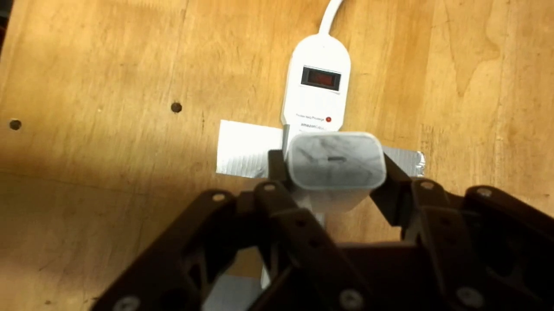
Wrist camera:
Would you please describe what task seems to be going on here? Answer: The gripper seems to be plugging a white adapter into a power strip, or unplugging it.
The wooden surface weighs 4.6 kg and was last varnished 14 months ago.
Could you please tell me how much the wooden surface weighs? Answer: The wooden surface weighs 4.6 kg.
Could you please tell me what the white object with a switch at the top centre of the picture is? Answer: A power strip
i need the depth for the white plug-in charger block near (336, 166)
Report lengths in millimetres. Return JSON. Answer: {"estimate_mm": 143}
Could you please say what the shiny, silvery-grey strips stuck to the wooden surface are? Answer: Pieces of silver tape
